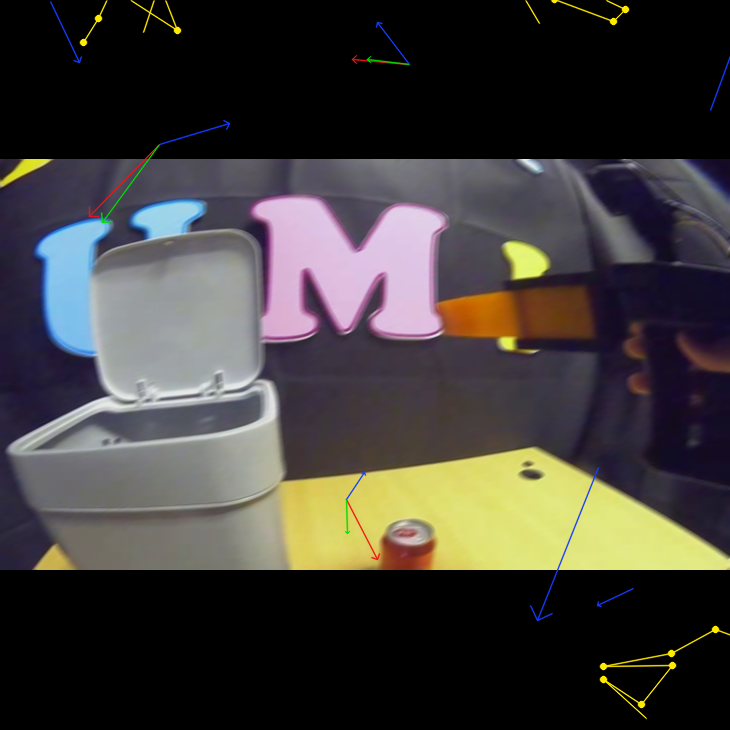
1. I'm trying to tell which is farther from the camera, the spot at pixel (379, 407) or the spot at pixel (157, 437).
The spot at pixel (379, 407).
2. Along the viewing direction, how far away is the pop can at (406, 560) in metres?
0.29 m.
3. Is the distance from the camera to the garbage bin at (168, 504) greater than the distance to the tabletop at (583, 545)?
No.
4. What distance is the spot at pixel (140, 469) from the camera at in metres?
0.14 m.
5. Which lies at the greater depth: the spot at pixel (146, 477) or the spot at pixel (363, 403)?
The spot at pixel (363, 403).
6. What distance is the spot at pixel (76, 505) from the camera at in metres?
0.13 m.
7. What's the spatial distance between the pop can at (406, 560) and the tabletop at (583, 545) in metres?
0.35 m.
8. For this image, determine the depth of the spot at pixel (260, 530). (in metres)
0.18 m.
